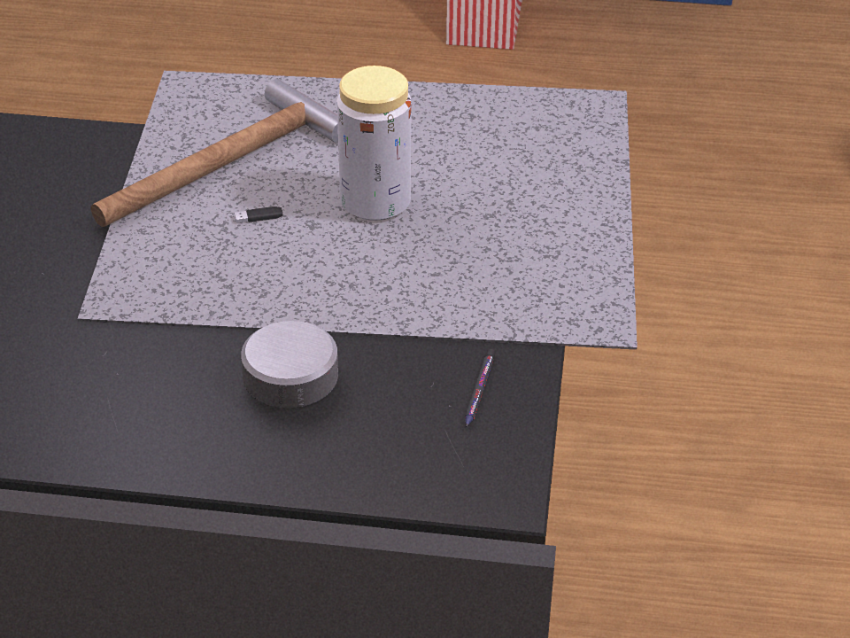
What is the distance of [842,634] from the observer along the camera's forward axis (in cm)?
224.3

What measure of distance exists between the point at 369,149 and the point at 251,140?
18.6 cm

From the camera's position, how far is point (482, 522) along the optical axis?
137.7cm

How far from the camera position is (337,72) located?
10.812 ft

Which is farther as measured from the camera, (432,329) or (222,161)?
(222,161)

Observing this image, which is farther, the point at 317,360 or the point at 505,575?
the point at 317,360

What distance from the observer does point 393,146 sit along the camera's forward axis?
162.4 cm

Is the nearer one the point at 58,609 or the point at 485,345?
the point at 58,609

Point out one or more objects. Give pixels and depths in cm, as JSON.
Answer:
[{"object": "can", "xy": [289, 364], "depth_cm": 147.0}, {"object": "pen", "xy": [479, 386], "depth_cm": 148.9}]

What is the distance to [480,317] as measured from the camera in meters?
1.569

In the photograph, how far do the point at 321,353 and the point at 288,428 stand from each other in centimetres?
7.4

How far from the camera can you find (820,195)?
2.998 metres

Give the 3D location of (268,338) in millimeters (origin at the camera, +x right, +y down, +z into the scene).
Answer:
(-139, 18, 1495)

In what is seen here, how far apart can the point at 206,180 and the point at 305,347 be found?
320mm

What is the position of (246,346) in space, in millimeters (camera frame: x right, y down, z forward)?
(-157, 25, 1487)

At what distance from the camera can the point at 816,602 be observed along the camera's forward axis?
2.286 metres

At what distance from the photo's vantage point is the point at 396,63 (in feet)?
10.899

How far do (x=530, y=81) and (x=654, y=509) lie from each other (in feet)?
3.734
